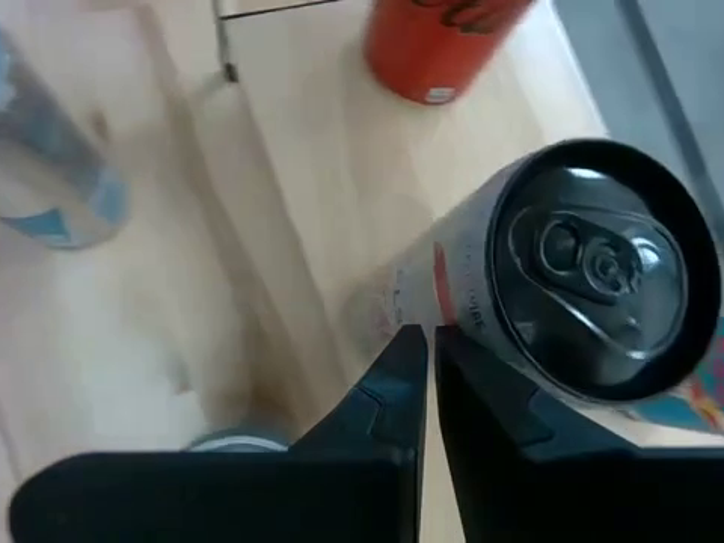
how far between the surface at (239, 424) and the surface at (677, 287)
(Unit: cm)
approx. 22.3cm

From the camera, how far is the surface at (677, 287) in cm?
approx. 10.8cm

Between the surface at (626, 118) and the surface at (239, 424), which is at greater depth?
the surface at (626, 118)

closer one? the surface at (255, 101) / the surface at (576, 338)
the surface at (576, 338)

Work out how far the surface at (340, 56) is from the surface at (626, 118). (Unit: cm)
approx. 143.2cm

